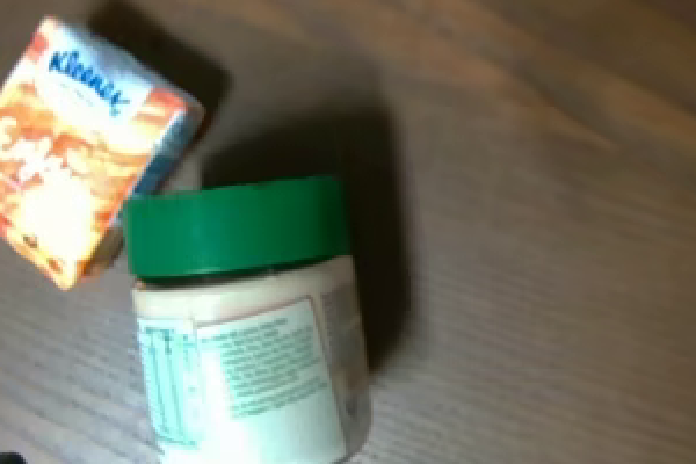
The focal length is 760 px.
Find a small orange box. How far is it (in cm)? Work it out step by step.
Pixel: (89, 124)
Edge pixels: (12, 245), (131, 56)
Size in pixels = √((131 - 12)² + (245 - 56)²) = 223 px
Real size ≈ 7.2 cm
Depth = focal length × real size / size in pixels = 760 × 7.2 / 223 = 24.5 cm
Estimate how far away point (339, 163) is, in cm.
26.2
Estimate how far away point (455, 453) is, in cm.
26.7
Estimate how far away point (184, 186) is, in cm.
26.6
